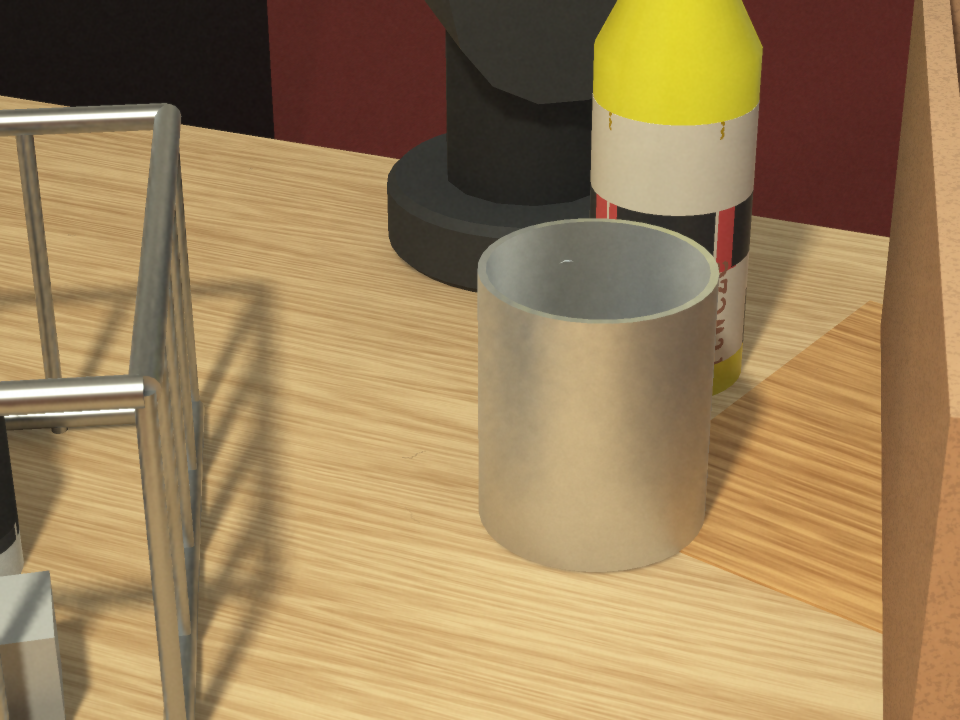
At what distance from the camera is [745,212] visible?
0.807 meters

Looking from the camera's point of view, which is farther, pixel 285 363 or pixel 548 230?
pixel 285 363

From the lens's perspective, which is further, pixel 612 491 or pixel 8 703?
pixel 612 491

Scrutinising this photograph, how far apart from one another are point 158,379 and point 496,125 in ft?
1.209

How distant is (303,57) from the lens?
3569 millimetres

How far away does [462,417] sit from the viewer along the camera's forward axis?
82.0 cm

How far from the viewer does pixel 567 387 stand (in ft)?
2.249

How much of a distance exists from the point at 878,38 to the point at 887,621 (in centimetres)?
311.6

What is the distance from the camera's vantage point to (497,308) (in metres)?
0.691

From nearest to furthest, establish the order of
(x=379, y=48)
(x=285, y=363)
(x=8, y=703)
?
1. (x=8, y=703)
2. (x=285, y=363)
3. (x=379, y=48)

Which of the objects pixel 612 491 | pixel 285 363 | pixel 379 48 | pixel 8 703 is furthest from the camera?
pixel 379 48

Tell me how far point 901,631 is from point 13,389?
0.877 feet

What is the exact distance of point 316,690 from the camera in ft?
2.172

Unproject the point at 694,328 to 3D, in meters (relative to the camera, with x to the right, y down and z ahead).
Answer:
(0.074, -0.011, 0.689)

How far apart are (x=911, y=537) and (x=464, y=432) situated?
0.870 feet

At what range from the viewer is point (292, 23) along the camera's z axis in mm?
3732

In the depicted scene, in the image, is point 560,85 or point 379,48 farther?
point 379,48

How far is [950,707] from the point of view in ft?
1.700

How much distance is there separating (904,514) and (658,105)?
218 millimetres

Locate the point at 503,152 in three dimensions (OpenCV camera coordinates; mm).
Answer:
(11, -95, 911)

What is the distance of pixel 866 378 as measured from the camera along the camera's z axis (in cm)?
84.6

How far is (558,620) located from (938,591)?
0.215 meters

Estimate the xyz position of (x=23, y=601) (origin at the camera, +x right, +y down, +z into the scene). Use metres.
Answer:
(-0.147, 0.078, 0.642)
